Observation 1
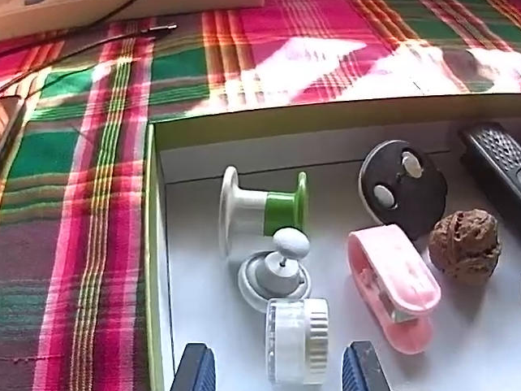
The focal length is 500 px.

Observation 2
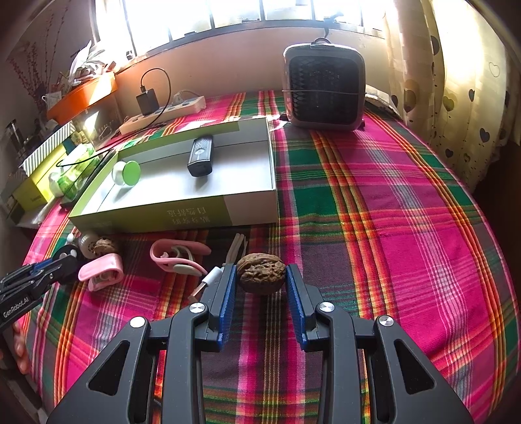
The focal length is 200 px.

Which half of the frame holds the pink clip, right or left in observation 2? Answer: left
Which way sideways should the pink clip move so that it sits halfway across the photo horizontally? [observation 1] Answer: left
